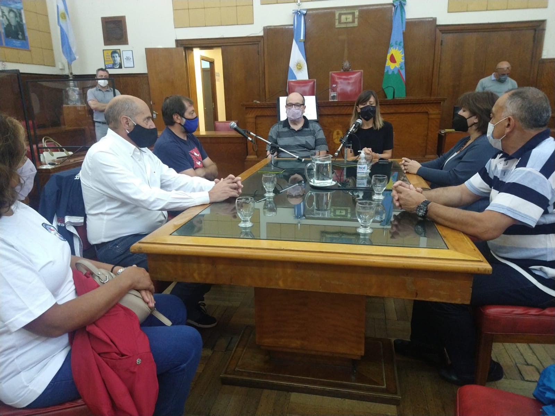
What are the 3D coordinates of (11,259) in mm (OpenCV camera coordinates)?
(-609, 117, 881)

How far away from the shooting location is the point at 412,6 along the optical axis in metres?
5.80

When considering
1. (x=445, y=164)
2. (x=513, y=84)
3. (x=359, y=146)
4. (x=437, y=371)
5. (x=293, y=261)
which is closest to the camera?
(x=293, y=261)

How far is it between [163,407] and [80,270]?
0.50 m

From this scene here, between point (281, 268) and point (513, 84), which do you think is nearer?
point (281, 268)

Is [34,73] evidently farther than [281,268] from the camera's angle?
Yes

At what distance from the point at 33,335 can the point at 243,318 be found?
4.05ft

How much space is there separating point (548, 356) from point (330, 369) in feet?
3.32

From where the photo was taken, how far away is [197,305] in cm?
202

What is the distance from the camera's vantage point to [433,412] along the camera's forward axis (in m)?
1.42

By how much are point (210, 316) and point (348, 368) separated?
78cm

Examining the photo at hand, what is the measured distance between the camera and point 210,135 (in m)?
4.36

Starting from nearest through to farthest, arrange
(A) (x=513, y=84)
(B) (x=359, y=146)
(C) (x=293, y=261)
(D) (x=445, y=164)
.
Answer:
1. (C) (x=293, y=261)
2. (D) (x=445, y=164)
3. (B) (x=359, y=146)
4. (A) (x=513, y=84)

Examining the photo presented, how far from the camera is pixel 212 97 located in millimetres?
8398

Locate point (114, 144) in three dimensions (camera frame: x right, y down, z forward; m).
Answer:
(-0.71, -0.28, 1.69)

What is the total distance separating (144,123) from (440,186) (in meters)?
1.69

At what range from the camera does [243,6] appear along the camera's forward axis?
6.19m

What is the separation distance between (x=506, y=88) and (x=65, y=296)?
6013 millimetres

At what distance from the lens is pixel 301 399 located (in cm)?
150

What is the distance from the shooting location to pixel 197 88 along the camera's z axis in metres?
7.28

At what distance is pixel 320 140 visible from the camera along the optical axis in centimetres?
322

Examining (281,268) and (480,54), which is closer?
(281,268)

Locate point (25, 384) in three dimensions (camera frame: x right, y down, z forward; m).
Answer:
(-0.60, 0.42, 0.92)
